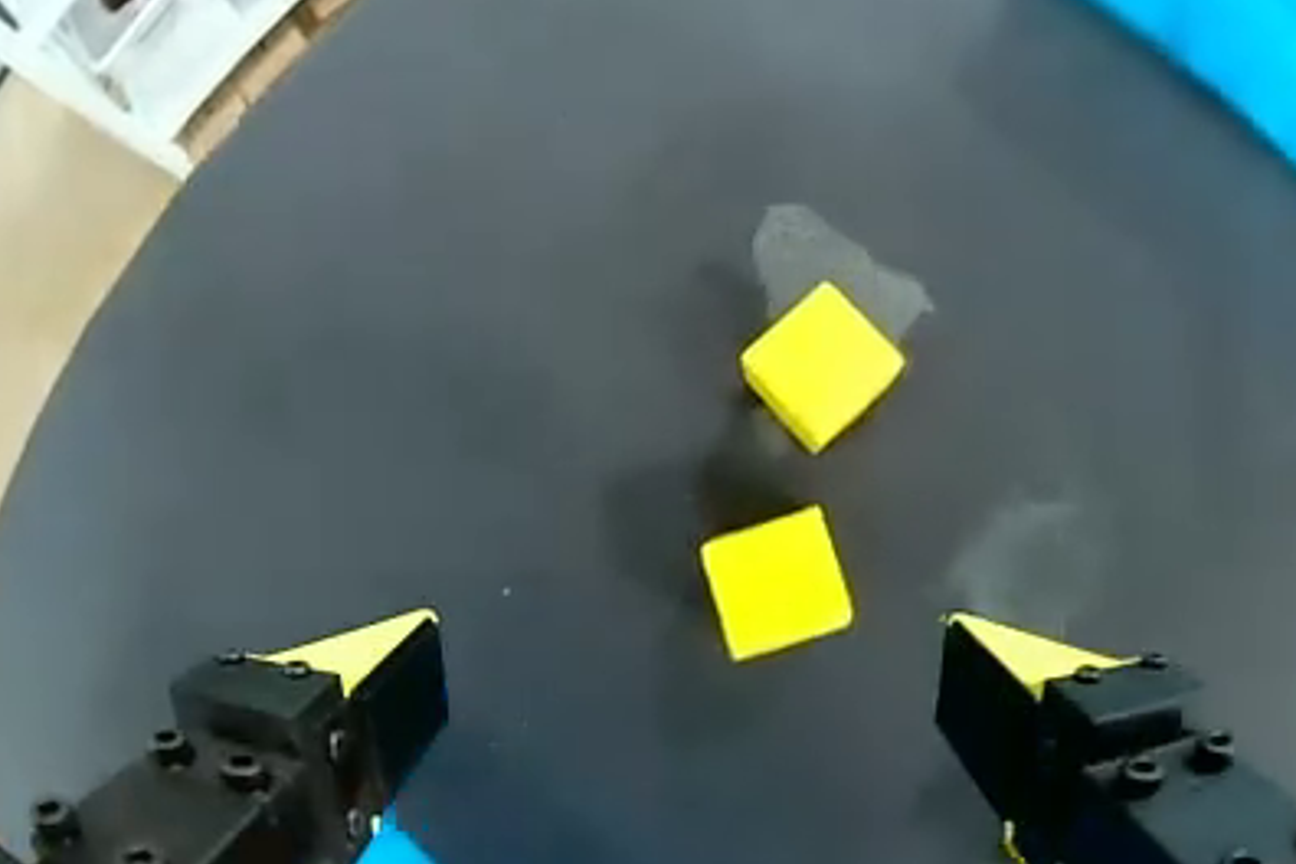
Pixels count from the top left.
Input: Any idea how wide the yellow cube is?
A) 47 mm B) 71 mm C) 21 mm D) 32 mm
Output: D)
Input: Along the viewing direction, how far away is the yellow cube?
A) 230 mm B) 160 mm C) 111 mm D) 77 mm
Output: B)
